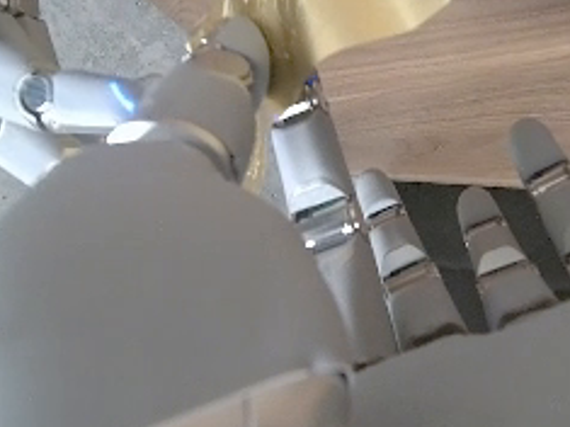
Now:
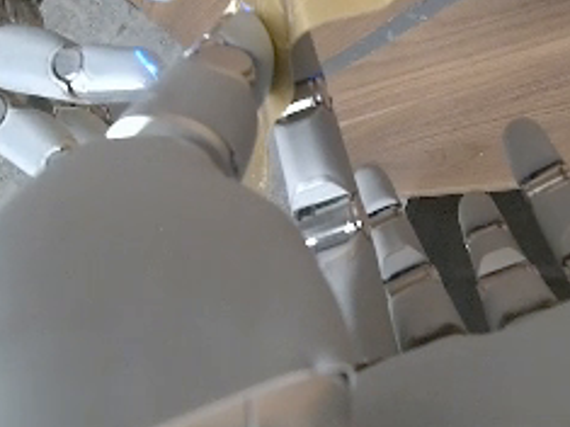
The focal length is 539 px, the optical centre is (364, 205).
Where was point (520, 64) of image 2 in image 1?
[474, 71]
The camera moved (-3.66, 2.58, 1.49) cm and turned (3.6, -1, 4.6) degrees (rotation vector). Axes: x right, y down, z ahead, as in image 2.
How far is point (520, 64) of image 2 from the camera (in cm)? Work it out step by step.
Match in image 1: (474, 71)
Lens distortion: small, but non-square pixels can throw off triangulation
Depth ≈ 46.9 cm
